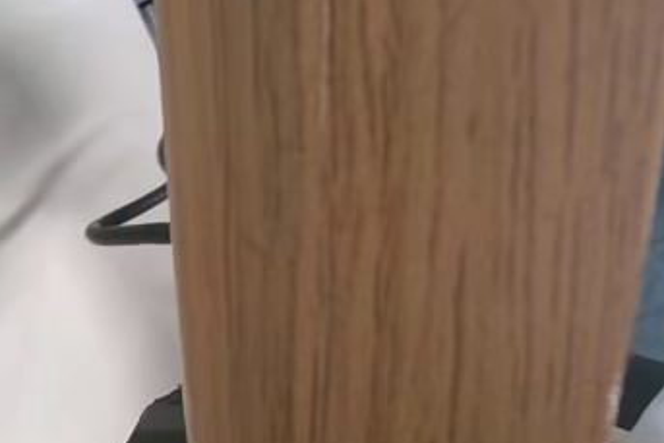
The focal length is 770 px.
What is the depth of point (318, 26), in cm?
5.3
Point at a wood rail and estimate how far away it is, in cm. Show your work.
Position in the image: (411, 314)
Edge pixels: (181, 332), (630, 332)
Apparent span = 630 - 181 = 449 px
True span ≈ 3.4 cm
Distance = focal length × true span / apparent span = 770 × 3.4 / 449 = 5.8 cm
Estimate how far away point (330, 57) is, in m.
0.05
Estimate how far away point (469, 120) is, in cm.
5.4
